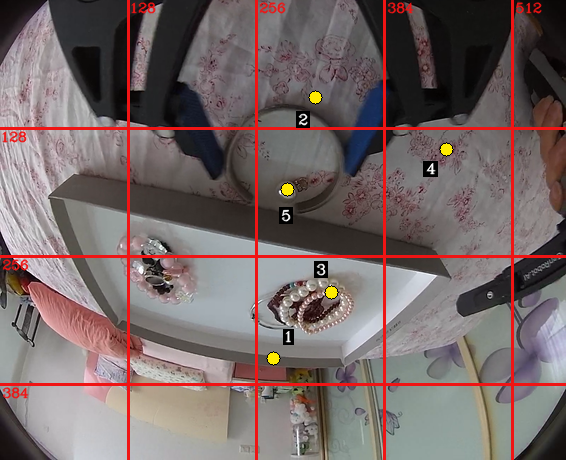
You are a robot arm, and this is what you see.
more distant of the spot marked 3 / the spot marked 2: the spot marked 3
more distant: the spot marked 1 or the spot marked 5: the spot marked 1
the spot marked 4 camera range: 0.111 metres
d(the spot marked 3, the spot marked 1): 0.150 metres
